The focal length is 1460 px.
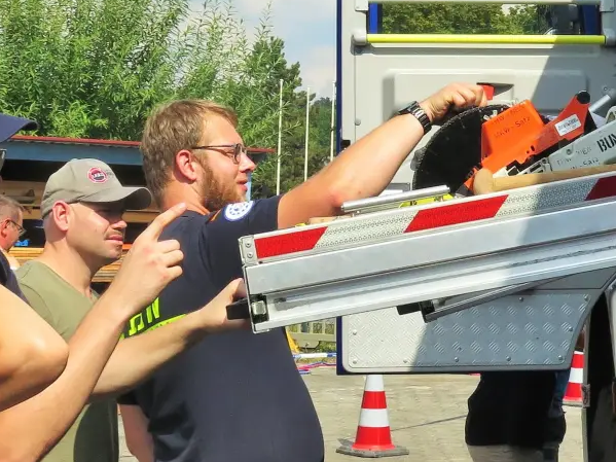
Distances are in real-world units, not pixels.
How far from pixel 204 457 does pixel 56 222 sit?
1.23 meters

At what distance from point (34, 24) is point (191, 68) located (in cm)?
301

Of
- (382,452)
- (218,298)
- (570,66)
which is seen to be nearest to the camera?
(218,298)

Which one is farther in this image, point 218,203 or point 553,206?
point 218,203

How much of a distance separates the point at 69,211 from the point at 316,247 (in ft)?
6.91

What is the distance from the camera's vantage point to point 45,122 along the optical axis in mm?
26543

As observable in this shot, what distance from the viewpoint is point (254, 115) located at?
113 ft

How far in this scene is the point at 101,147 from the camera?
19347 mm

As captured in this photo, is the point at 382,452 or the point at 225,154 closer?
the point at 225,154

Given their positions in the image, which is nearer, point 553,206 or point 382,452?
point 553,206

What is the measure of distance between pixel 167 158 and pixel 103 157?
1598 cm

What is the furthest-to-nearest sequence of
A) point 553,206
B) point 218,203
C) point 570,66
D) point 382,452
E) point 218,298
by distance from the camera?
point 382,452 → point 570,66 → point 218,203 → point 218,298 → point 553,206

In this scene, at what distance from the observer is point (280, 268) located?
2.60 m

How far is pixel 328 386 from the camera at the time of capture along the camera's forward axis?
641 inches

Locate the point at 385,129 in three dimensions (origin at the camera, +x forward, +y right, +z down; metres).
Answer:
(3.51, 0.18, -0.24)

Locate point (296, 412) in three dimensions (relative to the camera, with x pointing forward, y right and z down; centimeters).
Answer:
(371, -3, 45)

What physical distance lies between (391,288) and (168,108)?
1.52 metres

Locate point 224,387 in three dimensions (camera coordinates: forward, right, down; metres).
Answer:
(3.66, -0.20, 0.38)

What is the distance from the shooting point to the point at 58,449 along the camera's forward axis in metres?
4.05

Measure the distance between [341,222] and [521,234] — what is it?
32 cm

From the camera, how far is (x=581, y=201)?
2553 millimetres

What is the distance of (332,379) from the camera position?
17190 millimetres

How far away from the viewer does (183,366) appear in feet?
12.1
